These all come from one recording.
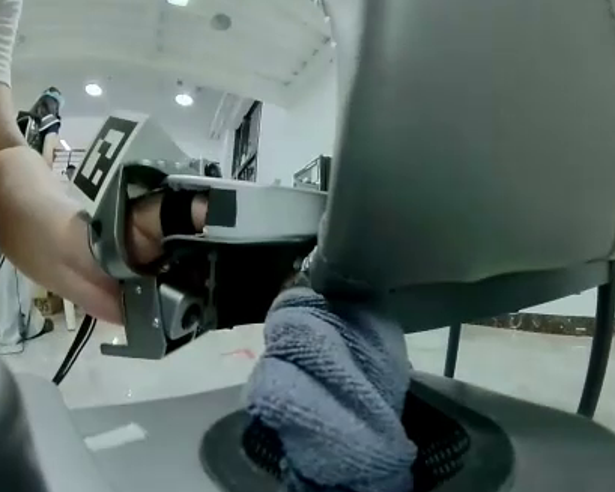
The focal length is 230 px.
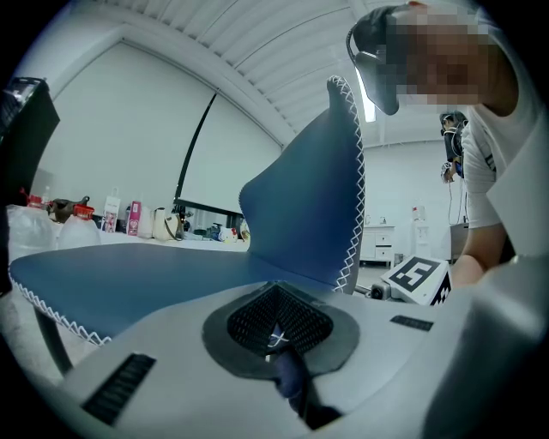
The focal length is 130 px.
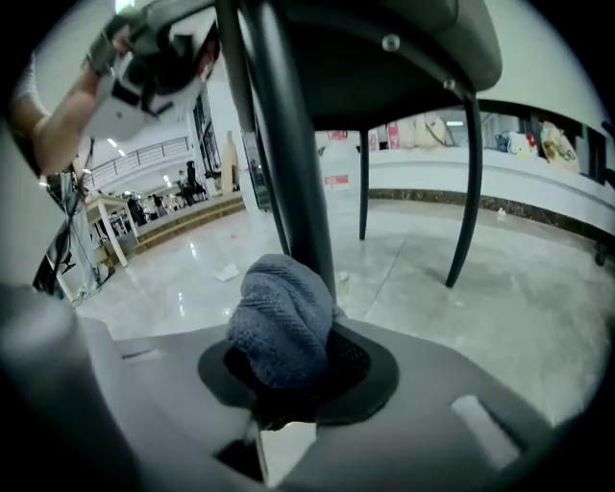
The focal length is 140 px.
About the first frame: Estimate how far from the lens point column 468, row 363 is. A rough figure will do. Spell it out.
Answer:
sixty-two centimetres
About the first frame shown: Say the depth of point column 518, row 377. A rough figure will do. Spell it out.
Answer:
forty-five centimetres
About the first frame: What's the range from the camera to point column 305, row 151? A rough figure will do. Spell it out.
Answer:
two hundred seventy-six centimetres
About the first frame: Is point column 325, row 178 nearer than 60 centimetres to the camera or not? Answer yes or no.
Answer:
no
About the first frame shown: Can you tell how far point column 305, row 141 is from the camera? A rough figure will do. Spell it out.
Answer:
two hundred seventy-six centimetres
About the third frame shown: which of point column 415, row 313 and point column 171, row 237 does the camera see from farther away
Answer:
point column 171, row 237
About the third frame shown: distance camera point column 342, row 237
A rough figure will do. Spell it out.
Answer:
sixty-one centimetres
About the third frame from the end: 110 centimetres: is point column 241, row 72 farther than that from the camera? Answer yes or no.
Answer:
yes
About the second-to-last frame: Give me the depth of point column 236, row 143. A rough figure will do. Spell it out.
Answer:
one hundred eighty-two centimetres
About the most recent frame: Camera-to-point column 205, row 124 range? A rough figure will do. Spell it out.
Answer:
three hundred eighty-seven centimetres
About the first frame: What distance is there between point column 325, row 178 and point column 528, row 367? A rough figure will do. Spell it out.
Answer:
one hundred forty-one centimetres
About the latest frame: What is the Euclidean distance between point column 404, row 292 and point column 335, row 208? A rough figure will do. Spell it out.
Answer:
seventy-five centimetres
